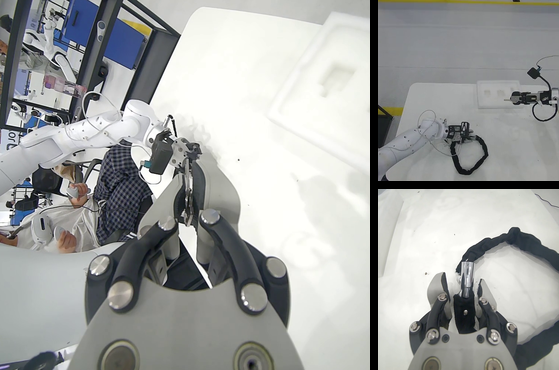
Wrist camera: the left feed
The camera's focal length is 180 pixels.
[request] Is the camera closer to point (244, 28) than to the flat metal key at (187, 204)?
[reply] No.
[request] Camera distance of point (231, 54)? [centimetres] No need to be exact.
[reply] 44 cm.
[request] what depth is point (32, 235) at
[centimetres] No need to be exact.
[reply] 81 cm.
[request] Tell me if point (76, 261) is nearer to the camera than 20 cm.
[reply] No.
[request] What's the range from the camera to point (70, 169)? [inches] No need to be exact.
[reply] 75 in.
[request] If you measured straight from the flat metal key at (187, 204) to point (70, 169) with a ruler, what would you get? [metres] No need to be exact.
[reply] 2.19 m.
